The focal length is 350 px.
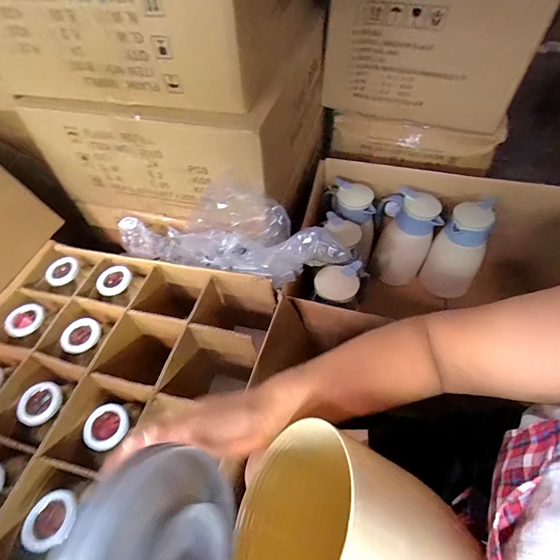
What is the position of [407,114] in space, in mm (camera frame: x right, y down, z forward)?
(352, -457, 968)

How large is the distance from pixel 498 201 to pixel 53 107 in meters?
0.970

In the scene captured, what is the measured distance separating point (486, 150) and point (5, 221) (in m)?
1.108

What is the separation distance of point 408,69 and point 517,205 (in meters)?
0.431

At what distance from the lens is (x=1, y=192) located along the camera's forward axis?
63.0 cm

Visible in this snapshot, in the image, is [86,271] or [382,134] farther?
[382,134]

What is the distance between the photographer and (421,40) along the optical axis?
2.626ft

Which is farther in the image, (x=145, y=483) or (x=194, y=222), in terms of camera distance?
(x=194, y=222)

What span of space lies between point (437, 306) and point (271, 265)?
2.179ft

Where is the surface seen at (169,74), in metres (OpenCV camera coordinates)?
(-0.165, -0.307, 0.524)

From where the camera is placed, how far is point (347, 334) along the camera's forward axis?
0.637 metres

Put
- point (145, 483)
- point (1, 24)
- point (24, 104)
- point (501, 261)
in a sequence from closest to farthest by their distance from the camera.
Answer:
1. point (145, 483)
2. point (1, 24)
3. point (24, 104)
4. point (501, 261)

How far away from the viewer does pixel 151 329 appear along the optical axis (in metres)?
0.600

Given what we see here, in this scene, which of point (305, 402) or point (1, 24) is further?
point (1, 24)

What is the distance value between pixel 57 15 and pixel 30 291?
0.435m

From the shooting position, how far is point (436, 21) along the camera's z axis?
29.89 inches

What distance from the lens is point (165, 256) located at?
0.661 metres

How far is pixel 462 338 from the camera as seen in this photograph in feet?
1.078

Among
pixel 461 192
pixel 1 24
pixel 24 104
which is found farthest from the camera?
pixel 461 192

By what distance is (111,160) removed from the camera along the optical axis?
0.639 m

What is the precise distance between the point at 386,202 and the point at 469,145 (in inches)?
13.44

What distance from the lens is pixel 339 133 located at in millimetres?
1048

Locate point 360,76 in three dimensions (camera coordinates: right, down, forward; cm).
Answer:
(21.1, -53.7, 92.6)
